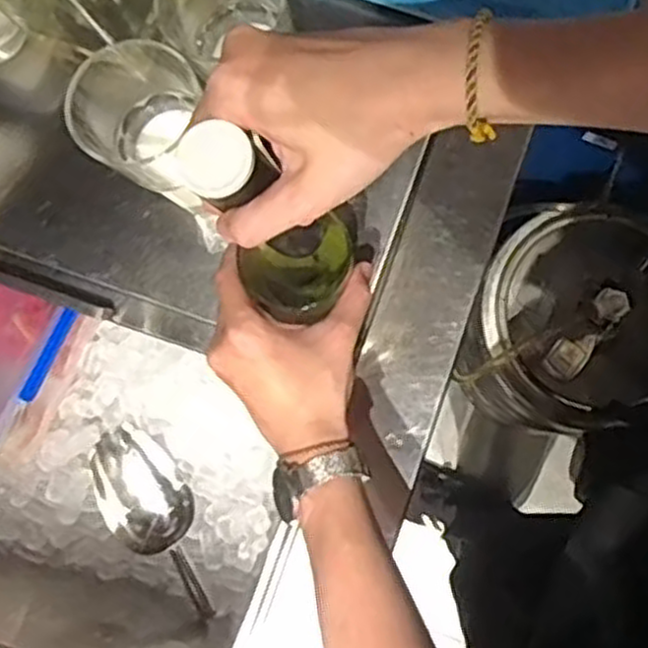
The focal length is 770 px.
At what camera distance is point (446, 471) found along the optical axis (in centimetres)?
132.5

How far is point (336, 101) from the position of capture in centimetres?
29.9

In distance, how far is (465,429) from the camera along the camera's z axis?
1.354m

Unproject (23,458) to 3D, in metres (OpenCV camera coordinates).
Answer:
(-0.290, 0.129, 0.806)

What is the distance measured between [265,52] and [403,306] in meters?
0.302

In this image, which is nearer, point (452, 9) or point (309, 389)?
point (309, 389)

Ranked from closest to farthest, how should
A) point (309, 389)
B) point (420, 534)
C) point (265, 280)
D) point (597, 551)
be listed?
point (597, 551), point (309, 389), point (265, 280), point (420, 534)

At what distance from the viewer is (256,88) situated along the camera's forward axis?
304mm

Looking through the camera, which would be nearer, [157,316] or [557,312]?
[157,316]

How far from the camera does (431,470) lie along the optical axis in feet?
4.234

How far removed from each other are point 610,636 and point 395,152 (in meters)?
0.247

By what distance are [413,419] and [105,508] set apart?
0.399m

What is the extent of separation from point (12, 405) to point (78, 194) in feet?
0.788

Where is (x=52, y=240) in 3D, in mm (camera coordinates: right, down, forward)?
(-209, -67, 626)

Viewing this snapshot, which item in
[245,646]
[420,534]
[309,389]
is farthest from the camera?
[420,534]

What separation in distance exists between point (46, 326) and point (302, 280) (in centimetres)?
38.2

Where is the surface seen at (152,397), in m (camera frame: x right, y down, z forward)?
(-0.177, 0.075, 0.842)

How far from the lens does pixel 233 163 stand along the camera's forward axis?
0.313 metres

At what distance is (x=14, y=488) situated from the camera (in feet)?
2.719

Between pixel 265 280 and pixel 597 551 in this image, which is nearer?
pixel 597 551

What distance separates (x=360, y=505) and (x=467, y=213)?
0.262 m

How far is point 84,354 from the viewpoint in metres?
0.857

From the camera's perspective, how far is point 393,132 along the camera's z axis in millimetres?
303
